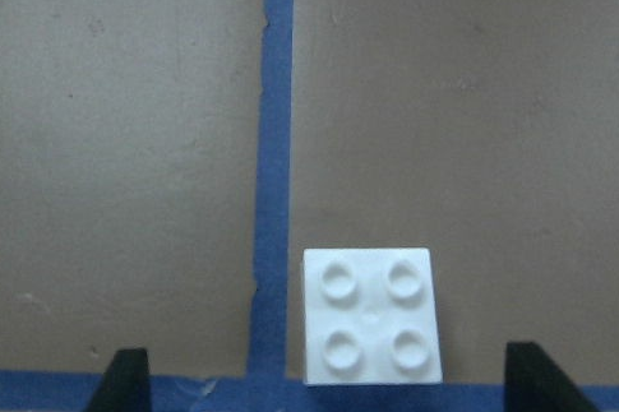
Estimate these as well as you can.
Operator: How wide is the block from the gripper's point of view?
Robot: 1.2 inches
Operator: I'd like the distance from the camera to the block.
Robot: 5.6 inches
